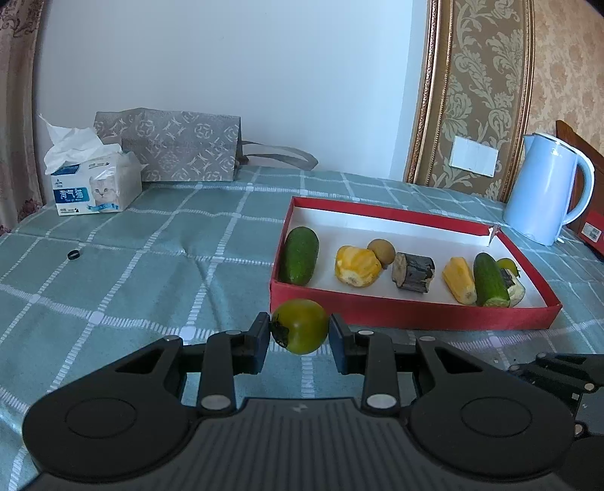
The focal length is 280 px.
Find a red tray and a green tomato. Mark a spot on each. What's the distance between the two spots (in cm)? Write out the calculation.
Red tray: pixel (412, 311), depth ~ 20.4 cm
Green tomato: pixel (301, 326), depth ~ 14.2 cm
Difference across the image ~ 8.7 cm
Depth difference = 20.4 - 14.2 = 6.2 cm
Straight-line distance = sqrt(difference across the image**2 + depth difference**2) = sqrt(8.7**2 + 6.2**2) = 10.7 cm
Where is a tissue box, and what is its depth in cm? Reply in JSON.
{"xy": [94, 189], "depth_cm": 31.7}
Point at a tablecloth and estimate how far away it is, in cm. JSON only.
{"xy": [151, 257], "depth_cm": 26.7}
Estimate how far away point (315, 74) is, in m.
0.641
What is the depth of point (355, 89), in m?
0.664
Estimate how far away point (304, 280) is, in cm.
23.9
